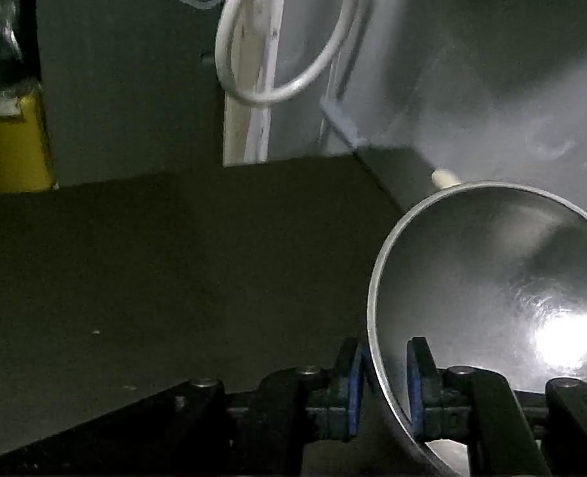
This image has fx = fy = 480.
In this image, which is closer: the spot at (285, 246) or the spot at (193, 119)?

the spot at (285, 246)

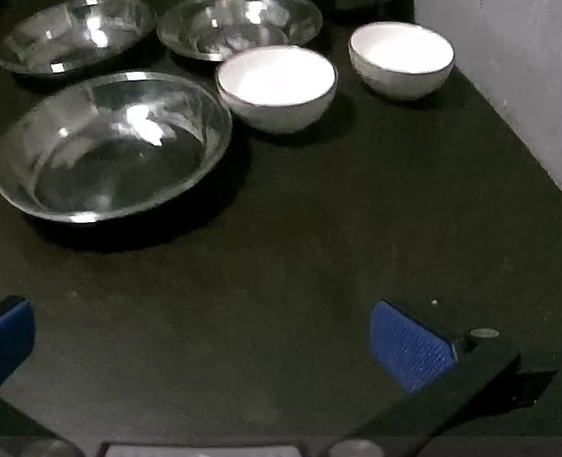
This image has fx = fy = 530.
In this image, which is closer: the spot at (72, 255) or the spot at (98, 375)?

the spot at (98, 375)

